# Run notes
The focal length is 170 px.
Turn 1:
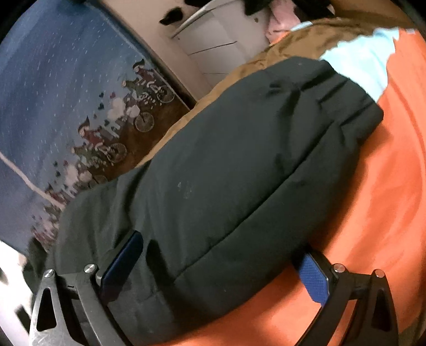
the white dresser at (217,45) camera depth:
486 millimeters
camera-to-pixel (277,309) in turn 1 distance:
85 millimeters
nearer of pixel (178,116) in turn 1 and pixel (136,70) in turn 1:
Pixel (136,70) in turn 1
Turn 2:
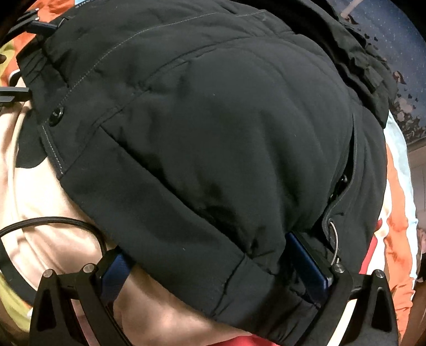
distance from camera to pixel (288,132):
82 millimeters
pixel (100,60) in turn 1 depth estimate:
466 millimeters
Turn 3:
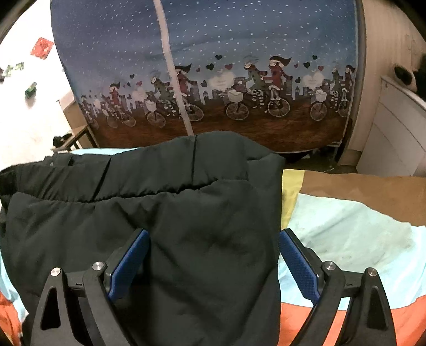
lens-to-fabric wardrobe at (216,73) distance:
547 millimeters
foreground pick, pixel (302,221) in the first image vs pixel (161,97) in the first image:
Pixel (302,221) in the first image
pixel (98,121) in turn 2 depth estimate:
77 millimeters
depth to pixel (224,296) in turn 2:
69 millimeters
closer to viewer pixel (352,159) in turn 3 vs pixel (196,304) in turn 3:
Pixel (196,304) in turn 3
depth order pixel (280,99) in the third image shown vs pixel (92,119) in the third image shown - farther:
Pixel (92,119) in the third image shown
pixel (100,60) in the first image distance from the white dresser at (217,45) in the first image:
470 millimeters
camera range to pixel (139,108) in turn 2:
78 millimeters
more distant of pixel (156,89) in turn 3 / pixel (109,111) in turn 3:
Pixel (109,111) in turn 3
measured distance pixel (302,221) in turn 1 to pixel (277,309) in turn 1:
71 millimeters
